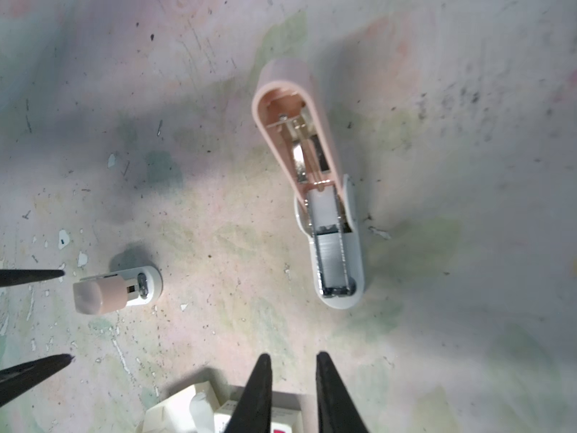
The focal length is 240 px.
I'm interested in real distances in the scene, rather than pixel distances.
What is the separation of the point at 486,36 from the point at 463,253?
0.315 ft

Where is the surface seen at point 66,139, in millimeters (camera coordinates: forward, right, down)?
(243, -217, -70)

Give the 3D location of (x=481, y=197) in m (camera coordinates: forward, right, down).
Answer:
(0.115, 0.091, -0.008)

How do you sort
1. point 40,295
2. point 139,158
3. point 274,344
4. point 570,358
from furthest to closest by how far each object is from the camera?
1. point 40,295
2. point 139,158
3. point 274,344
4. point 570,358

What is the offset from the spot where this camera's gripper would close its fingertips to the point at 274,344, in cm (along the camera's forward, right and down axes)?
(6.2, -0.8, 2.3)

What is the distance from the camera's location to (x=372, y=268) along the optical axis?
0.13m

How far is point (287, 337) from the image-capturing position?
151 millimetres

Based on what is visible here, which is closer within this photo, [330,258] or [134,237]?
[330,258]

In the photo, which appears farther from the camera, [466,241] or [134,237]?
[134,237]

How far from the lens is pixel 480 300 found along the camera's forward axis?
0.11m

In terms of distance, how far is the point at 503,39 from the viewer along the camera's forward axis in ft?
0.37

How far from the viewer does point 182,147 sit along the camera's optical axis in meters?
0.19

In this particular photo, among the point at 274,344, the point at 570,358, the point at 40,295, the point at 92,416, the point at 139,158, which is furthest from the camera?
the point at 40,295

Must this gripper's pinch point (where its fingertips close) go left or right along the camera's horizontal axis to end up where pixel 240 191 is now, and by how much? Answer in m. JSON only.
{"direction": "left", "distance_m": 0.032}

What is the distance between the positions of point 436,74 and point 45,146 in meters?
0.35

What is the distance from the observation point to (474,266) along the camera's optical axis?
115 mm

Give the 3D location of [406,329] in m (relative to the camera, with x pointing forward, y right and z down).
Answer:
(0.125, 0.062, 0.056)

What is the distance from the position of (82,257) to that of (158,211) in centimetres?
10.8

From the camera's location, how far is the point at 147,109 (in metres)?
0.20

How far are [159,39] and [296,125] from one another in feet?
0.58

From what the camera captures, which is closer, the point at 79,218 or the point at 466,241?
the point at 466,241

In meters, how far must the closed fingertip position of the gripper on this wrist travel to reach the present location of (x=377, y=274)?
0.07

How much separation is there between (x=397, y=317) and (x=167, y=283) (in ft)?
0.54

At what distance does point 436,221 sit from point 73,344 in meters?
0.33

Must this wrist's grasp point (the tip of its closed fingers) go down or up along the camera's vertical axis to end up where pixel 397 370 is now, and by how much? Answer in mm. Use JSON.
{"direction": "down", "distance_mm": 23}

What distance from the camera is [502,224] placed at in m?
0.11

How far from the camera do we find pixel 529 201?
0.11m
